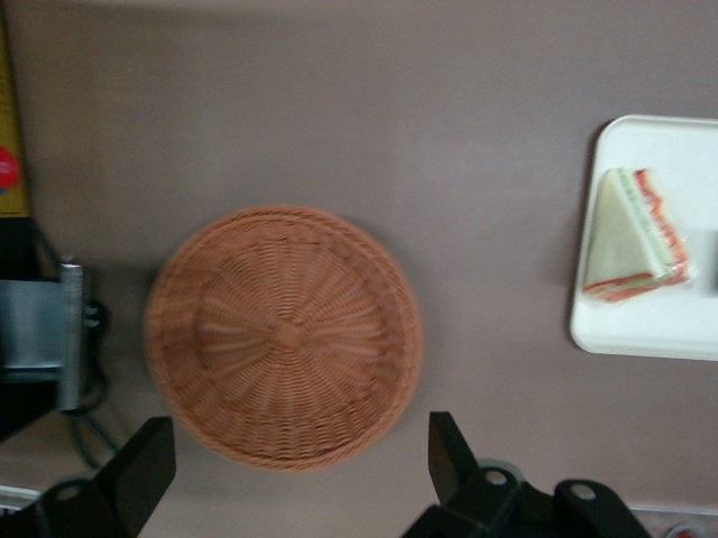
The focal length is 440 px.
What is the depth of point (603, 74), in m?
0.468
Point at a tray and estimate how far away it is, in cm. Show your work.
Pixel: (669, 322)
Edges: (643, 354), (658, 116)
Span in pixels = sqrt((658 - 643)^2 + (354 - 116)^2) = 238 px
True span ≈ 27.1 cm
Depth = focal length * true span / span in pixels = 440 * 27.1 / 238 = 50.1 cm
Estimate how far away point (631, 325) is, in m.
0.509
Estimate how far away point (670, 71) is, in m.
0.467
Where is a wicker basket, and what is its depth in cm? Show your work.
Pixel: (285, 342)
Edges: (146, 337), (422, 337)
Span in pixels = 422 - 146 = 276 px
True span ≈ 29.3 cm
Depth = focal length * true span / span in pixels = 440 * 29.3 / 276 = 46.7 cm
